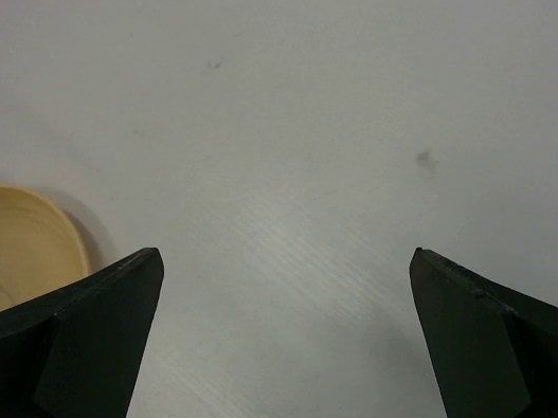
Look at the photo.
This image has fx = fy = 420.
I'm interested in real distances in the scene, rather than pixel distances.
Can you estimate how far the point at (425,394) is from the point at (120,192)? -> 26.9cm
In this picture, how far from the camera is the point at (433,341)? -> 12.5cm
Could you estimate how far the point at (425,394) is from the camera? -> 26.4cm
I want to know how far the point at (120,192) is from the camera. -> 34.0cm
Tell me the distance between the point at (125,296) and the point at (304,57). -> 27.9cm
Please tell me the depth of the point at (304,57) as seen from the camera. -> 34.5cm
